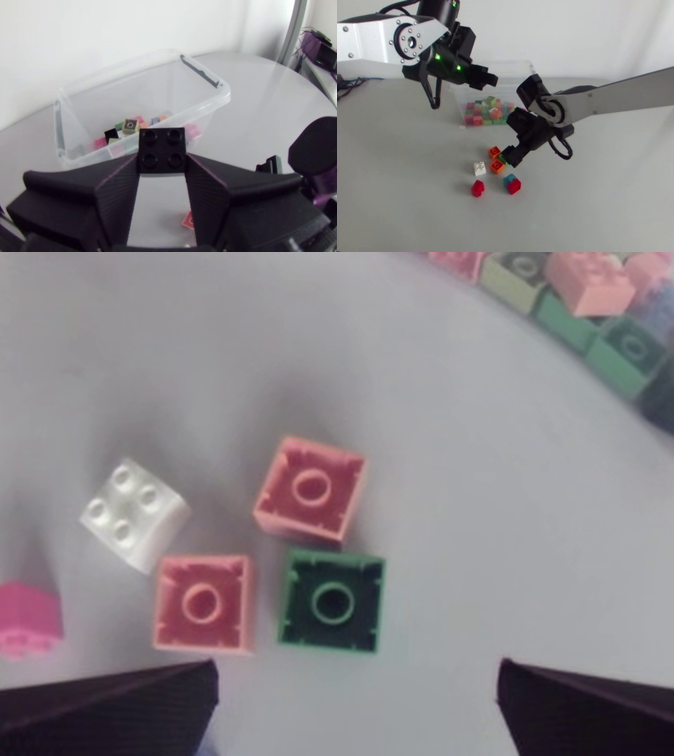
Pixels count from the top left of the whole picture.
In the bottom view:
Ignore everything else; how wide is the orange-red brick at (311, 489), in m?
Approximately 0.032 metres.

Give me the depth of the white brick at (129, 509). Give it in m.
Close to 0.156 metres.

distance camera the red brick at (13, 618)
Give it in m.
It's about 0.131 metres away.

